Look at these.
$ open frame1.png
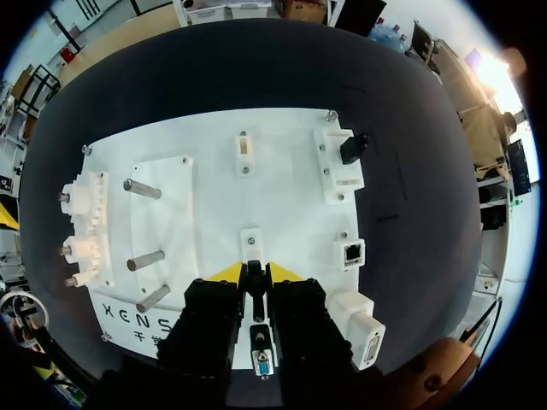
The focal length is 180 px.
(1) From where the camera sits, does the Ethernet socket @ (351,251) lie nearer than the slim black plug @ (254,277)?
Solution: no
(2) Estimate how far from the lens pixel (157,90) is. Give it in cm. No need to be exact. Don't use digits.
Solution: fifteen centimetres
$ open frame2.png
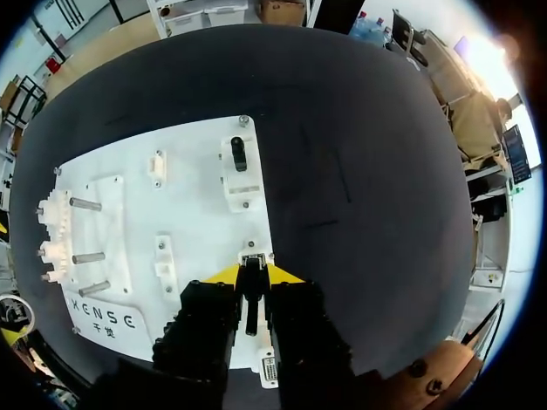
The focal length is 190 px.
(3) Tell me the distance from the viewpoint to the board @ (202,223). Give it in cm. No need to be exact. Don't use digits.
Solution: fifteen centimetres
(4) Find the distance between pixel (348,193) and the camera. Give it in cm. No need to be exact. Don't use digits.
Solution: seventeen centimetres
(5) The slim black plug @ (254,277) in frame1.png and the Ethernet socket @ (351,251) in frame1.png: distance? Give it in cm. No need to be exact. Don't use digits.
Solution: eight centimetres
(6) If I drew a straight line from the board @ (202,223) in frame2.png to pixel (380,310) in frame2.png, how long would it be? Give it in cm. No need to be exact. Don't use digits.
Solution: twenty-one centimetres
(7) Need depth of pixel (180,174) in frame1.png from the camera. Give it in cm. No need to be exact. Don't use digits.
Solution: fourteen centimetres
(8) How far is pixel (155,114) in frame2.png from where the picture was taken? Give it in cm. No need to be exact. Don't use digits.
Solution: sixteen centimetres
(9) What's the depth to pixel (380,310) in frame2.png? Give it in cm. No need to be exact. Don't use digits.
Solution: sixteen centimetres
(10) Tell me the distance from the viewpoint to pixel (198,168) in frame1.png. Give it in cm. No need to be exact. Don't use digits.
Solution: fourteen centimetres
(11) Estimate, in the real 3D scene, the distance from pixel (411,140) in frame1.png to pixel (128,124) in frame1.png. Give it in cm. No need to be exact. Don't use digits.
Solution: thirty-four centimetres
